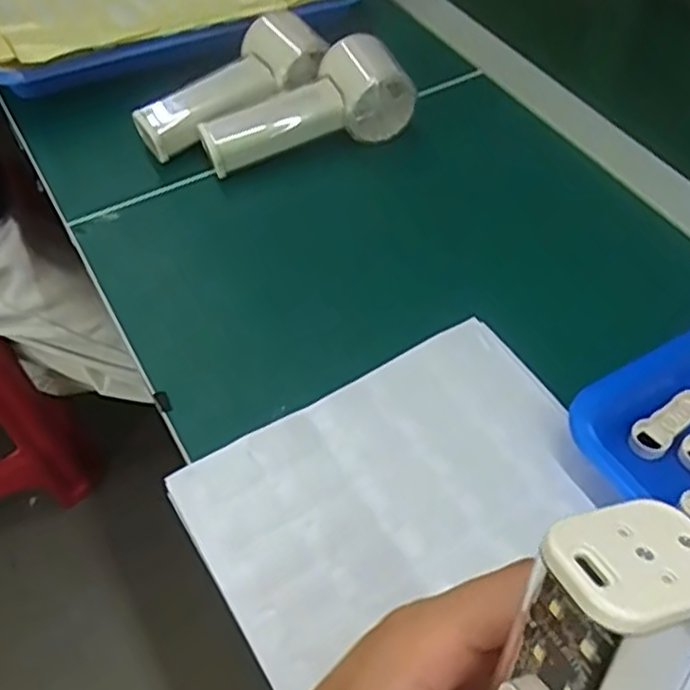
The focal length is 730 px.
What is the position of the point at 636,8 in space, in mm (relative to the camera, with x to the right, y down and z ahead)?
(430, -497, 1075)

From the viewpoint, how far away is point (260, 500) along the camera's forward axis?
1.202ft

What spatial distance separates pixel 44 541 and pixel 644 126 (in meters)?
1.140

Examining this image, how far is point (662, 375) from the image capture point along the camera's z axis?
0.384 m

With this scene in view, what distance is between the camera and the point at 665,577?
156 mm

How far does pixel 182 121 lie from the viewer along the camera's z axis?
52.5cm

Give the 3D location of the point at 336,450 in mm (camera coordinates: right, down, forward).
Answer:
(-4, 55, 379)

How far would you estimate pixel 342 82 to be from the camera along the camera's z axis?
20.50 inches

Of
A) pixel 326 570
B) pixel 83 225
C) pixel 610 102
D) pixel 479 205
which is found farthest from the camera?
pixel 610 102

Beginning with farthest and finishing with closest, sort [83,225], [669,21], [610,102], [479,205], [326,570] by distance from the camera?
[610,102]
[669,21]
[479,205]
[83,225]
[326,570]

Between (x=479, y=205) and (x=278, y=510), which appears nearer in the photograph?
(x=278, y=510)

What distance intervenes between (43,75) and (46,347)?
39.7cm

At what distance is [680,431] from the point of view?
377mm

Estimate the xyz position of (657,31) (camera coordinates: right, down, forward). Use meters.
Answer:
(0.457, -0.459, 1.066)

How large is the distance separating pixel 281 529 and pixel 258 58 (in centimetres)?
34.8

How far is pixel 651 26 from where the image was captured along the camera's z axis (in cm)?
106.6

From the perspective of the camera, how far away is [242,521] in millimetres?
358

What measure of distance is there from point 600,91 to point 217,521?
1.057 m

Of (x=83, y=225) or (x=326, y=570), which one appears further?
(x=83, y=225)

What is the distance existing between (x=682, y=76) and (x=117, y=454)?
3.597 feet

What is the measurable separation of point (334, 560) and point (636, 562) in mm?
213

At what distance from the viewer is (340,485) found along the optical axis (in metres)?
0.369

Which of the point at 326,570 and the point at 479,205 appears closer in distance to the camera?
the point at 326,570
